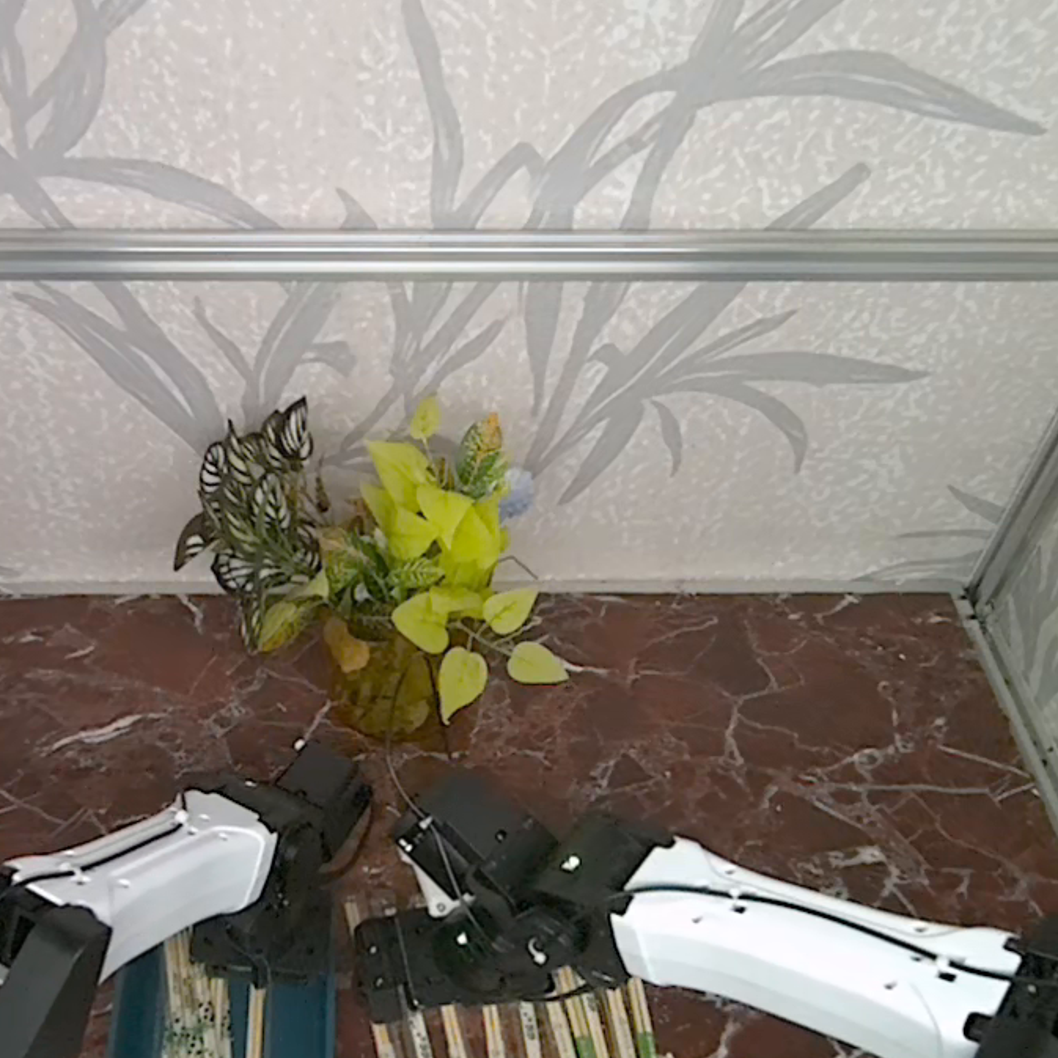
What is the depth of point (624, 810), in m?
1.06
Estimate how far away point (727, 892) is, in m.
0.57
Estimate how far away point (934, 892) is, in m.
1.00
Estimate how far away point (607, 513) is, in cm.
120.9
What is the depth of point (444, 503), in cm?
91.9
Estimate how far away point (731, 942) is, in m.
0.55
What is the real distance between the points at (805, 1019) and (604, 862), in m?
0.12
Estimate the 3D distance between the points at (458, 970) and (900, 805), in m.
0.54
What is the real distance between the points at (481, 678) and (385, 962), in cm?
26.0
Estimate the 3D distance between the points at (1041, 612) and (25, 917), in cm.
108.4
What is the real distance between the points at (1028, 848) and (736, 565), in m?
0.41
